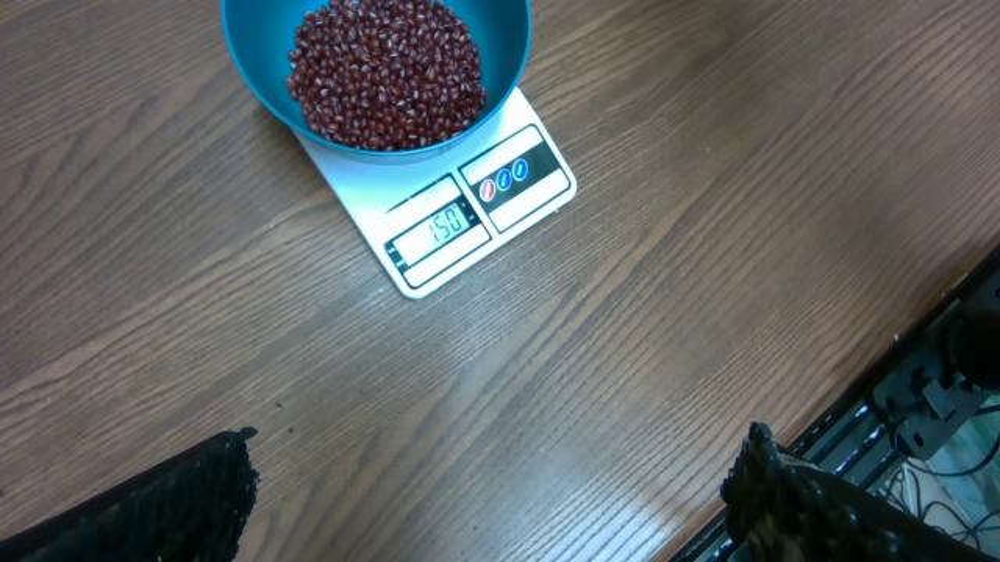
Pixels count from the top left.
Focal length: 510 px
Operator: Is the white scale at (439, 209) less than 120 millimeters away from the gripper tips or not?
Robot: no
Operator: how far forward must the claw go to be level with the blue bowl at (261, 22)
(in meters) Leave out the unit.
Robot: 0.263
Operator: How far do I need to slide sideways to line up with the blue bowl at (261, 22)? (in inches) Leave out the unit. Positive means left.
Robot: +5.6
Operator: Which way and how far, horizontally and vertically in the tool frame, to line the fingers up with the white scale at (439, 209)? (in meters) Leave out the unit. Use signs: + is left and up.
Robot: [+0.043, -0.039]
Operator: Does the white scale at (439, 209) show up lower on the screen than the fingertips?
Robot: no
